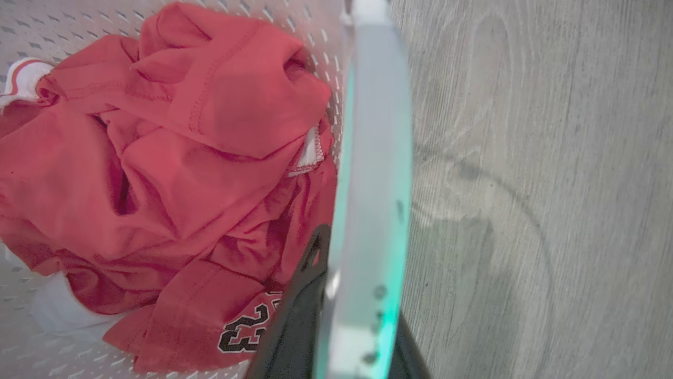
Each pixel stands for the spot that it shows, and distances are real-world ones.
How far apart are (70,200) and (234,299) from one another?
0.12 meters

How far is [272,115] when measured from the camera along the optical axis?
0.12m

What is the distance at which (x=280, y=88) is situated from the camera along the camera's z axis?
11.8 cm

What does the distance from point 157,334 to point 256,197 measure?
0.312ft

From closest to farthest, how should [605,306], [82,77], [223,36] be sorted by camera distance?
[223,36] → [82,77] → [605,306]

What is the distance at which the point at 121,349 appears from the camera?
0.14 m

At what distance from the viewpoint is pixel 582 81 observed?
19.7 cm

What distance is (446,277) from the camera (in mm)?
210

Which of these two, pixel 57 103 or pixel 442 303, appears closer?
pixel 57 103

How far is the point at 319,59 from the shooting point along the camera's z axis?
0.451ft

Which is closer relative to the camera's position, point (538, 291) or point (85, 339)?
point (85, 339)

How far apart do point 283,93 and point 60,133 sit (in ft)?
0.49

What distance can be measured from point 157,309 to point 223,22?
157 millimetres

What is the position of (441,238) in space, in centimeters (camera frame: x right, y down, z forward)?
(8.7, 4.1, 20.9)

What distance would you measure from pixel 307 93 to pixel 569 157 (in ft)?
0.70

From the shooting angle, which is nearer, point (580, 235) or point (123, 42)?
point (123, 42)

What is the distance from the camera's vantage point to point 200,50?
0.407 ft

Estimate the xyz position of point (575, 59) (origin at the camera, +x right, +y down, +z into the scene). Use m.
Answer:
(0.193, -0.103, 0.197)

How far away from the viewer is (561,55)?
19.8cm

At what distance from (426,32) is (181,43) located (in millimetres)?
176

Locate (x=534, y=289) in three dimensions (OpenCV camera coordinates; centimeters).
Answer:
(16.2, 8.3, 20.4)

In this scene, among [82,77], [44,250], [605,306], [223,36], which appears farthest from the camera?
[605,306]

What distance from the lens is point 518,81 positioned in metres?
0.20
